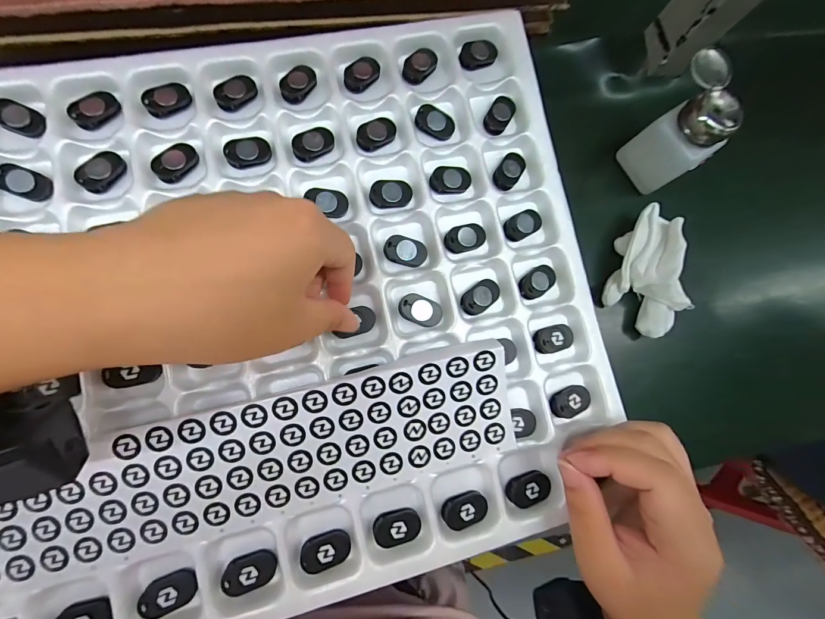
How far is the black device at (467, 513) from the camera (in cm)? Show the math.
Opposite edges: (442, 519), (486, 500)
True size: about 3.0 cm
Size in pixels = sqrt((486 - 442)^2 + (519 - 500)^2) = 48 px
Focal length: about 350 px
Depth = focal length * true size / size in pixels = 350 * 3.0 / 48 = 21.9 cm
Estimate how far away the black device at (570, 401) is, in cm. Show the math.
Opposite edges: (549, 402), (590, 402)
True size: about 2.8 cm
Size in pixels = 590 - 549 = 41 px
Depth = focal length * true size / size in pixels = 350 * 2.8 / 41 = 23.9 cm
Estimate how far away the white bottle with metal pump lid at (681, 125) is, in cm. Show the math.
Opposite edges: (730, 61), (632, 183)
True size: about 12.8 cm
Size in pixels = sqrt((730 - 632)^2 + (183 - 61)^2) = 156 px
Depth = focal length * true size / size in pixels = 350 * 12.8 / 156 = 28.7 cm
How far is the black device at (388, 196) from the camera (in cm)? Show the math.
Opposite edges: (369, 194), (412, 194)
True size: about 3.0 cm
Size in pixels = 412 - 369 = 43 px
Depth = focal length * true size / size in pixels = 350 * 3.0 / 43 = 24.4 cm
